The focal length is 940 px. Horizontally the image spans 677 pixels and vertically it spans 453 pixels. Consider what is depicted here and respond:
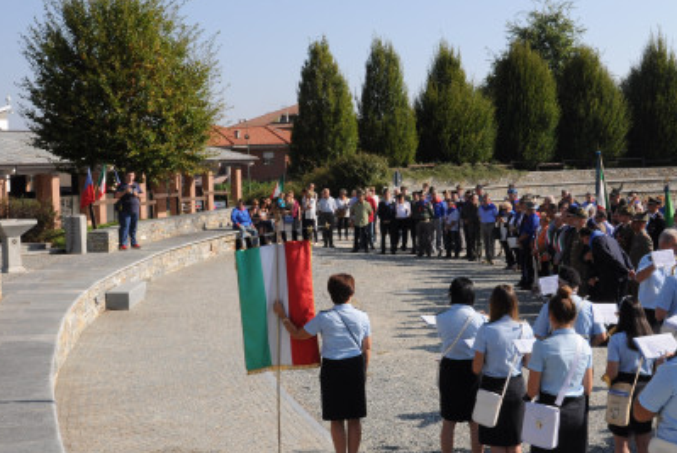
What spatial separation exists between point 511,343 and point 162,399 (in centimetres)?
496

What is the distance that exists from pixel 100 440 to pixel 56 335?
11.3 feet

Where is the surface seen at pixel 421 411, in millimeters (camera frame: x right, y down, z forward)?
(879, 1955, 9832)

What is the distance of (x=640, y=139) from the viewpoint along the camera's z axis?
57.4 m

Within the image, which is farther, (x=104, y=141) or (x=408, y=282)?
(x=104, y=141)

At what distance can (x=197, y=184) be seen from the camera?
46938 mm

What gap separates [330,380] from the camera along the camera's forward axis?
24.9 feet

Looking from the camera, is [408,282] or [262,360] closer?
[262,360]

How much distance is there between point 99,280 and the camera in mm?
17195

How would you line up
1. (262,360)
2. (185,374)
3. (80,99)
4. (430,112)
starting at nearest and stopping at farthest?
(262,360), (185,374), (80,99), (430,112)

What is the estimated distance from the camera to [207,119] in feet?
91.1

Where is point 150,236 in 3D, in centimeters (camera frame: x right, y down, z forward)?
(-528, 29, 2621)

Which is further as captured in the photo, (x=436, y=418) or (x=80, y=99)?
(x=80, y=99)

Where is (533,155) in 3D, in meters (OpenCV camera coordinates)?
(11.33, -4.13, 54.51)

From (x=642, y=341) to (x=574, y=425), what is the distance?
0.72m

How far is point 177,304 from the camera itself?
17820 mm

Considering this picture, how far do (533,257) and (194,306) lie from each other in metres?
6.63

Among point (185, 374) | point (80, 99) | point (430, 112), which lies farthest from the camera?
point (430, 112)

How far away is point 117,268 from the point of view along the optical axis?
62.7 ft

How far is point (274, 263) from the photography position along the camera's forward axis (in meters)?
8.13

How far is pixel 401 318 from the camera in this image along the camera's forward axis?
15.9 m

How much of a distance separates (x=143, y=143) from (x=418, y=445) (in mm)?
18999

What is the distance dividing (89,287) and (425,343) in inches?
245
